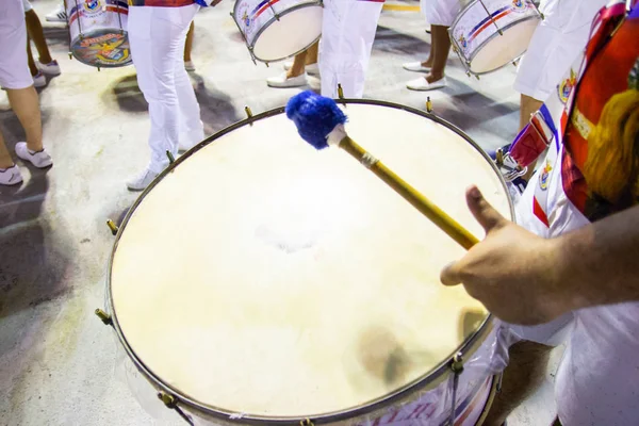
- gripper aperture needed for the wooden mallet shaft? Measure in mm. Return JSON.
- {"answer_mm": 19}
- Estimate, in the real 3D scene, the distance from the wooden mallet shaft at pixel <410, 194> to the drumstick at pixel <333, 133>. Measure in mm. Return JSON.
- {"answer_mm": 141}
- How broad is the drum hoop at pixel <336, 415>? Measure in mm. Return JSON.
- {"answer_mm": 548}
